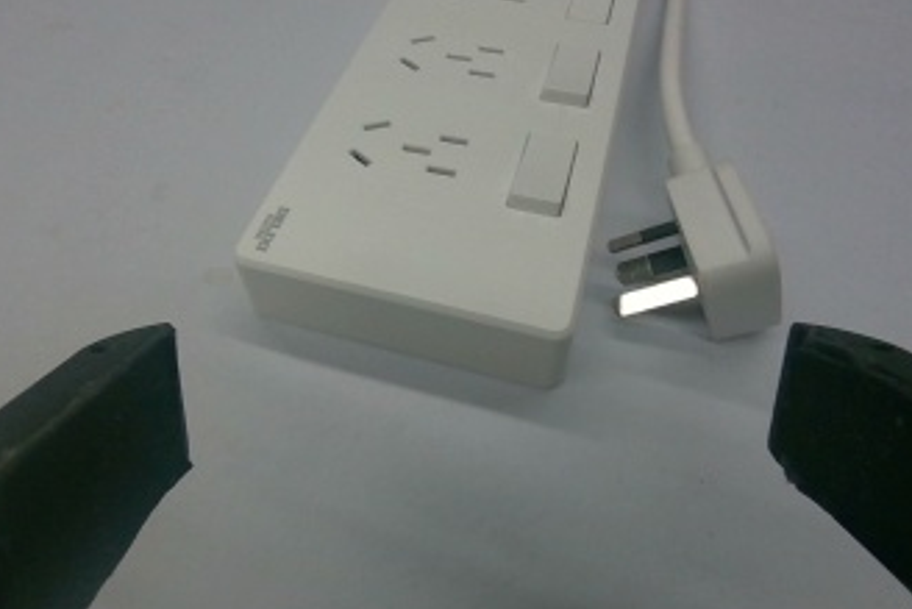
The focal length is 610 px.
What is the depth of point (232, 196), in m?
0.196
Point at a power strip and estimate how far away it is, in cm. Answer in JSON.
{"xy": [412, 248], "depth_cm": 14.8}
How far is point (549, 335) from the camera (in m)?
0.134
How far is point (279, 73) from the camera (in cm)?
23.2
